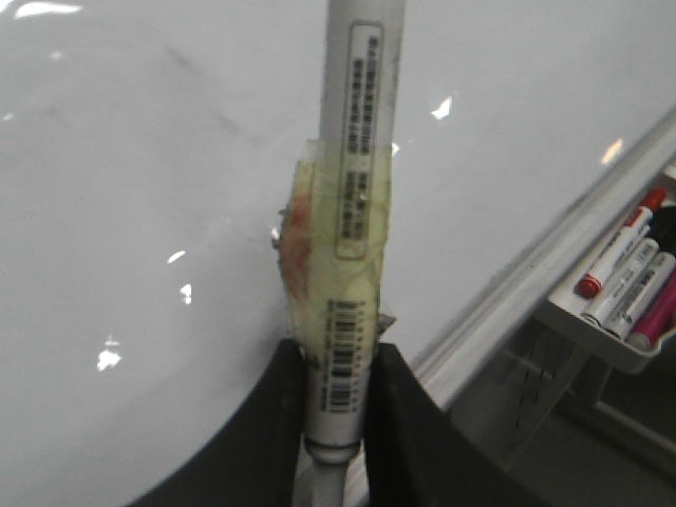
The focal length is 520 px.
please estimate depth for the point at (111, 70)
Report lengths in cm. No need to be exact. Answer: 15
please estimate depth for the point at (323, 244)
Report lengths in cm. No need to be exact. Answer: 10
please estimate depth for the point at (15, 111)
Report lengths in cm. No need to be exact. Answer: 13
please estimate depth for the point at (24, 418)
Report lengths in cm. No need to be exact. Answer: 12
please estimate depth for the point at (522, 277)
Report lengths in cm. No need to be exact. Answer: 21
please estimate depth for the point at (167, 399)
Report lengths in cm. No need to be exact. Answer: 14
